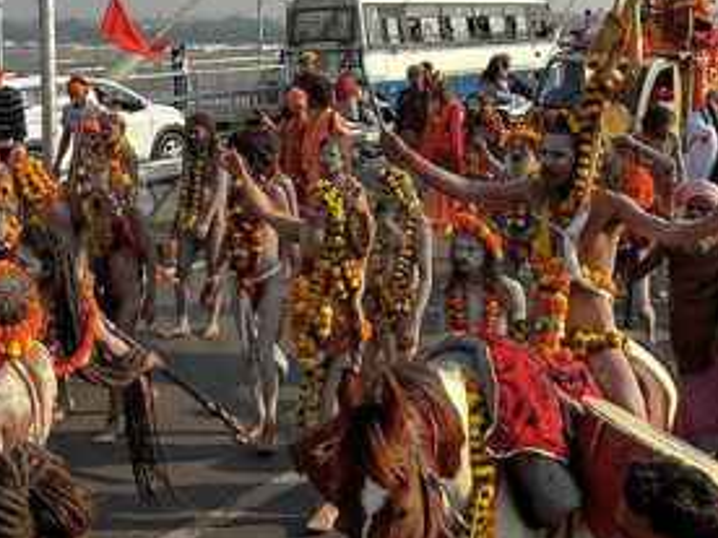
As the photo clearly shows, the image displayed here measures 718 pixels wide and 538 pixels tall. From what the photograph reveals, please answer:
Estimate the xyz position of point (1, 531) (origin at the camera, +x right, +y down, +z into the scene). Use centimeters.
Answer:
(-68, 50, 282)

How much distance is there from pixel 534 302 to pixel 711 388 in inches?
89.4

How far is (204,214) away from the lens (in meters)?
10.6

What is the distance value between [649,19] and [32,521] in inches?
459

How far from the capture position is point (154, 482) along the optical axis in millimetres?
8442

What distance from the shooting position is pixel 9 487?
2883 millimetres

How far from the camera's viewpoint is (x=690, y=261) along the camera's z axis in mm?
7929

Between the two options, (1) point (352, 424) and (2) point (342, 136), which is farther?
(2) point (342, 136)

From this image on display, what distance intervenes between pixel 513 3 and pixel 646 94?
21.7m

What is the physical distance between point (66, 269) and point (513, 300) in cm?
227

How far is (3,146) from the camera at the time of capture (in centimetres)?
1148

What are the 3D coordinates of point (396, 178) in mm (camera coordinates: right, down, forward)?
(207, -508, 8418)

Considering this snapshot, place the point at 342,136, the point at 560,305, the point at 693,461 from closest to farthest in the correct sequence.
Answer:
the point at 693,461, the point at 560,305, the point at 342,136

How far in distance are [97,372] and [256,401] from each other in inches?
96.1

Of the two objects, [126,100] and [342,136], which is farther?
[126,100]

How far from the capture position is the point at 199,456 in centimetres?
912

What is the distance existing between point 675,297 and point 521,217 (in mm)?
1468

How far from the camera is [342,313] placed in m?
8.05

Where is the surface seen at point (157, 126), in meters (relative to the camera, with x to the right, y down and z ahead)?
(-3.24, -2.30, 23.99)

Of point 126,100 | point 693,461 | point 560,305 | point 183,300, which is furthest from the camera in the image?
point 126,100

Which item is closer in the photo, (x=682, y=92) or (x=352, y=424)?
(x=352, y=424)

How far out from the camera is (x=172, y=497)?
26.9ft

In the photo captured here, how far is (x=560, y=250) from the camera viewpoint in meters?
6.10
